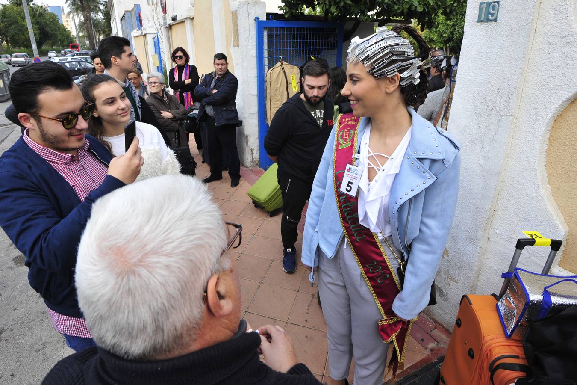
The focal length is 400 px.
the lanyard card badge at x=351, y=178 estimated length (m)	0.13
the red sash width estimate (m)	0.08
the red sash longest dimension (m)	0.81
the green suitcase at x=267, y=191 z distance from camera (m)	2.87
the red sash camera distance (m)	1.23
